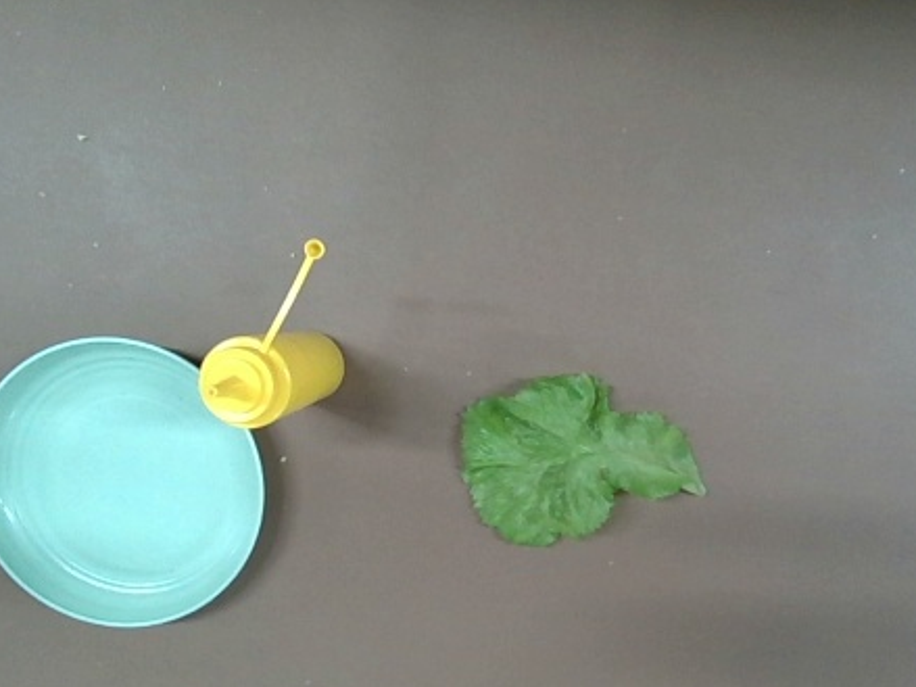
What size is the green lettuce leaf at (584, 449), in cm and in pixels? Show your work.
True size ~ 14.3 cm
Edges: (471, 490), (667, 420)
Size in the image = sqrt((667 - 471)**2 + (490 - 420)**2) = 208 px
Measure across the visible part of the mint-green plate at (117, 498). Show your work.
True size ~ 19.9 cm
Edges: (15, 368), (210, 599)
Size in the image = sqrt((210 - 15)**2 + (599 - 368)**2) = 302 px
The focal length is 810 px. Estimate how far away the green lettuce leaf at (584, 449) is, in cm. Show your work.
Distance = focal length * true size / size in the image = 810 * 14.3 / 208 = 55.7 cm
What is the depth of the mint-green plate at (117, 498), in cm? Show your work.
Distance = focal length * true size / size in the image = 810 * 19.9 / 302 = 53.4 cm
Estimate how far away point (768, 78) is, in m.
0.52
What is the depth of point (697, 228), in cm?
53.8
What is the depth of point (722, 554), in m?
0.57
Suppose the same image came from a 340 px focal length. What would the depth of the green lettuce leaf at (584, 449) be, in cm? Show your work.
Distance = focal length * true size / size in the image = 340 * 14.3 / 208 = 23.4 cm
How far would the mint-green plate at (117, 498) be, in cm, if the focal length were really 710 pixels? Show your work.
Distance = focal length * true size / size in the image = 710 * 19.9 / 302 = 46.8 cm
